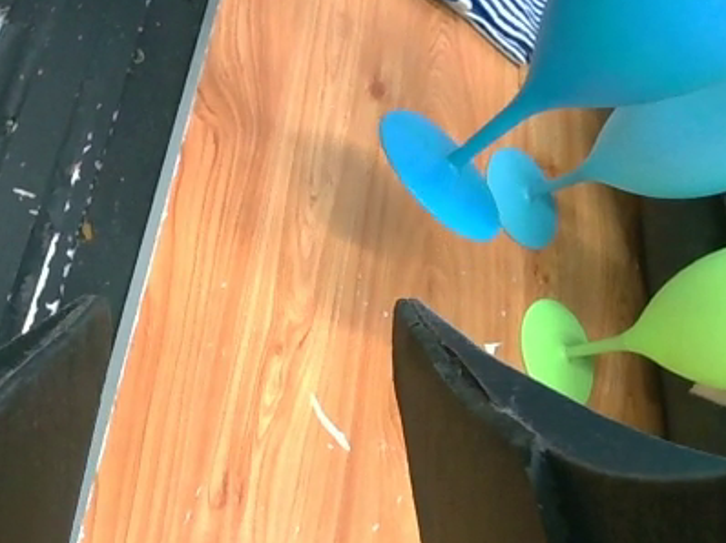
For the log: distance between point [250, 110] and point [551, 37] in centimetres? Answer in a sentence. A string stretched from point [250, 110] to point [551, 37] would measure 16.1cm.
From where this photo was taken, how far away is point [551, 37] in centimetres? Answer in a sentence. From the viewpoint of this photo, point [551, 37] is 27.8cm away.
Out of point [382, 348] and point [436, 396], which one is the farther away? Answer in a sentence. Of point [382, 348] and point [436, 396], the more distant from the viewpoint is point [382, 348].
Along the optical axis, what's the offset from point [451, 454] to point [424, 95] in centimetres? Answer in a sentence. From the camera, point [424, 95] is more distant than point [451, 454] by 36.9cm.
Report the depth value at point [250, 110]. Give it in centimetres. Answer in a sentence. In camera coordinates, point [250, 110] has a depth of 36.9cm.
